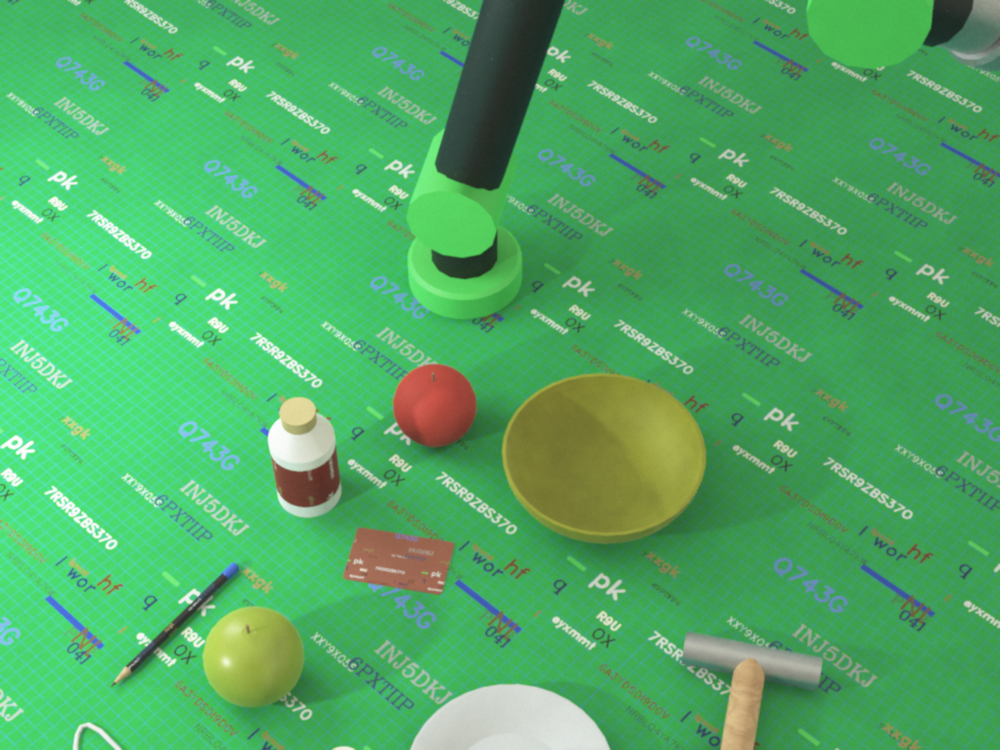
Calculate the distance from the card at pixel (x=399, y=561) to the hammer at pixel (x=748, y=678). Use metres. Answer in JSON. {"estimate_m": 0.31}
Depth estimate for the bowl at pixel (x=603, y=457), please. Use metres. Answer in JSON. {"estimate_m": 1.57}
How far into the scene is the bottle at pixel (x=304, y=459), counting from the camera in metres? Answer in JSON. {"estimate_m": 1.48}
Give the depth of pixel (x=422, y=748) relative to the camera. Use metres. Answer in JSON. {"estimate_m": 1.38}
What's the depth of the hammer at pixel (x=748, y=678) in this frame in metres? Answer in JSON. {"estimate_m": 1.41}
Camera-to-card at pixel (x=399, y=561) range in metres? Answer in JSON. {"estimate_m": 1.51}
